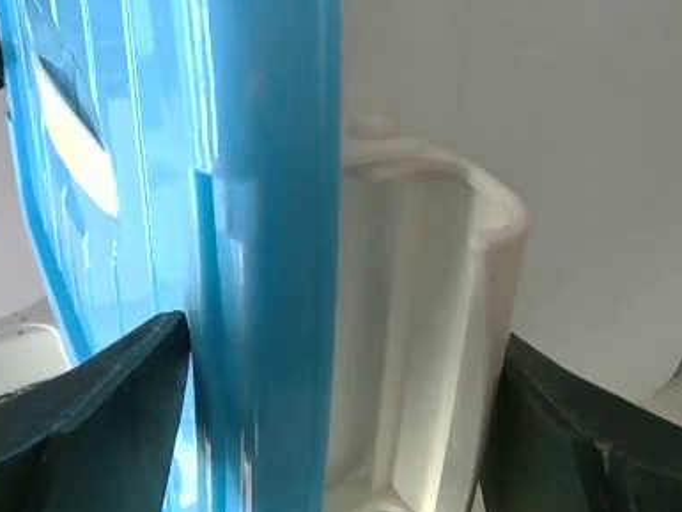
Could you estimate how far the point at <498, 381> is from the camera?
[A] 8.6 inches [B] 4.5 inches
B
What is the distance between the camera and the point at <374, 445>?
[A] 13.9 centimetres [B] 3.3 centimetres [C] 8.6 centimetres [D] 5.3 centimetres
A
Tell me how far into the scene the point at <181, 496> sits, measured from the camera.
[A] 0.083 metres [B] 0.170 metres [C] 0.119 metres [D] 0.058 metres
B
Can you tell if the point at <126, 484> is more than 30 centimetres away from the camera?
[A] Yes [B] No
B
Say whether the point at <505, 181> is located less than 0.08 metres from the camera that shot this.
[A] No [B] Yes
A
